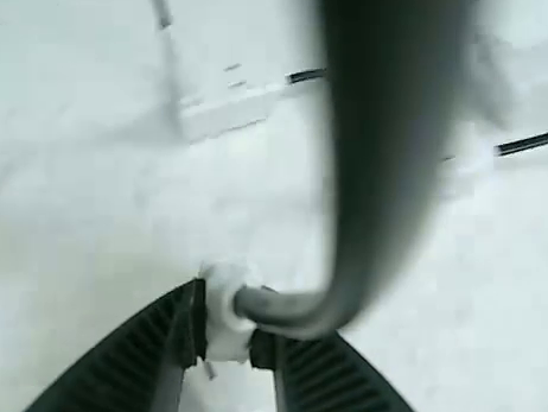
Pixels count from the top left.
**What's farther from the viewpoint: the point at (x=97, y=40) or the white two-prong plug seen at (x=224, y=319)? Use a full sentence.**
Comparing how far the point at (x=97, y=40) and the white two-prong plug seen at (x=224, y=319) are from the camera, the farther is the point at (x=97, y=40).

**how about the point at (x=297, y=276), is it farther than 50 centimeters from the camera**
Nope

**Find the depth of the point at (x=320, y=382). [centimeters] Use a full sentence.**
Seen from the camera, the point at (x=320, y=382) lies at a depth of 9.8 centimeters.

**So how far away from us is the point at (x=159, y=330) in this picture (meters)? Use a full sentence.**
In camera coordinates, the point at (x=159, y=330) has a depth of 0.112 meters.

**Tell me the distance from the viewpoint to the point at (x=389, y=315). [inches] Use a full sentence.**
From the viewpoint of this photo, the point at (x=389, y=315) is 8.4 inches away.

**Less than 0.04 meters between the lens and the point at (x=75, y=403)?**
Nope

